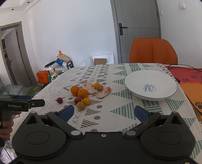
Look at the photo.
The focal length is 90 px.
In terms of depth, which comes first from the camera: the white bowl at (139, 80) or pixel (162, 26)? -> Pretty sure it's the white bowl at (139, 80).
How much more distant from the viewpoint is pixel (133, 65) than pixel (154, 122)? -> Approximately 19.7 inches.
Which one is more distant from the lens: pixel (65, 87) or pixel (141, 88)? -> That's pixel (65, 87).
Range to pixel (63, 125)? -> Estimated at 2.5 inches.
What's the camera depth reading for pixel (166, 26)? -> 41.5 inches, roughly.
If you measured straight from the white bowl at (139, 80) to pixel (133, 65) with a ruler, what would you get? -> Approximately 8.8 inches.
